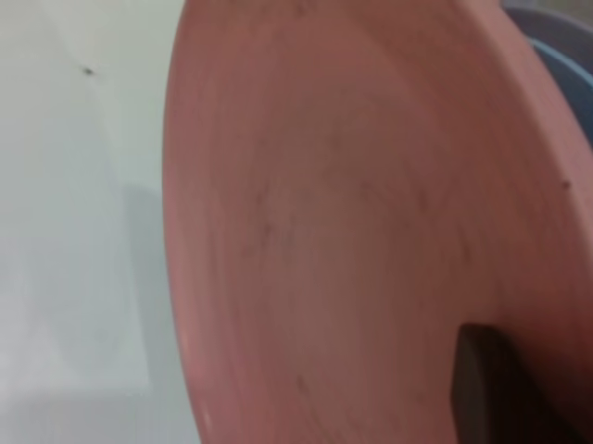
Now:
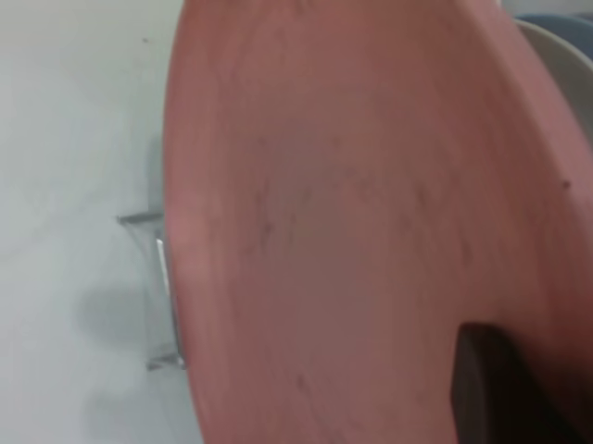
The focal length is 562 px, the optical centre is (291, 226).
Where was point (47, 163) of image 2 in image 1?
[159, 243]
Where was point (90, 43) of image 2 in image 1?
[151, 127]
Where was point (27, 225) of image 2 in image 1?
[165, 304]
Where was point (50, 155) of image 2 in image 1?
[159, 236]
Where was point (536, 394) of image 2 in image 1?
on the gripper
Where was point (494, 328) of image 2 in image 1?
on the gripper
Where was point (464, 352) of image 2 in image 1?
on the gripper
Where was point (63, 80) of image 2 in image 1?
[143, 167]
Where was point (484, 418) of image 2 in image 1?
on the gripper
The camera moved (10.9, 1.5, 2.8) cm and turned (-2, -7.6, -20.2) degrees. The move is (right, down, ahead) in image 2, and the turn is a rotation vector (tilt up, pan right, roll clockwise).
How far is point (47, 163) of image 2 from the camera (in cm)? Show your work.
Match in image 1: (159, 243)
Lens distortion: small
Corrected for the turn = (159, 243) rotated by (2, 7.6, 20.2) degrees = (240, 191)
Parallax in x = 240 - 47 = 193 px
Pixels from centre = 240 - 291 = -51 px
Depth = (focal length * move right - pixels from centre * move ahead) / parallax = (562 * 10.9 - (-51) * 2.8) / 193 = (6125.8 - (-142.8)) / 193 = 6268.6 / 193 = 32.5 cm
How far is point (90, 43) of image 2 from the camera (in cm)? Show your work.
Match in image 1: (151, 127)
Lens distortion: small
Corrected for the turn = (151, 127) rotated by (2, 7.6, 20.2) degrees = (271, 80)
Parallax in x = 271 - 90 = 181 px
Pixels from centre = 271 - 291 = -20 px
Depth = (focal length * move right - pixels from centre * move ahead) / parallax = (562 * 10.9 - (-20) * 2.8) / 181 = (6125.8 - (-56)) / 181 = 6181.8 / 181 = 34.2 cm
